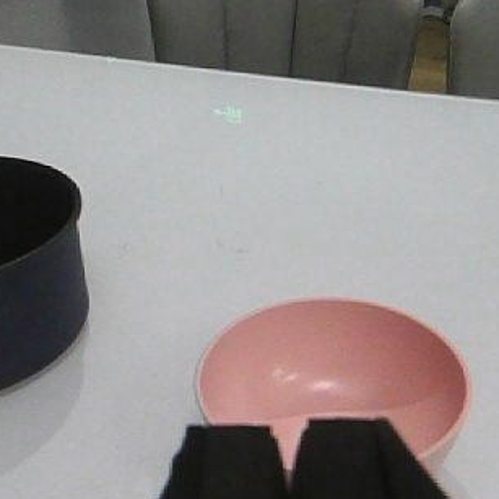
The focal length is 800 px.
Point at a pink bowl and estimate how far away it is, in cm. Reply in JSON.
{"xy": [304, 360], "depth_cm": 45.3}
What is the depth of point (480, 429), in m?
0.439
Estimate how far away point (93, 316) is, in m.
0.535
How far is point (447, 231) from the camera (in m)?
0.632
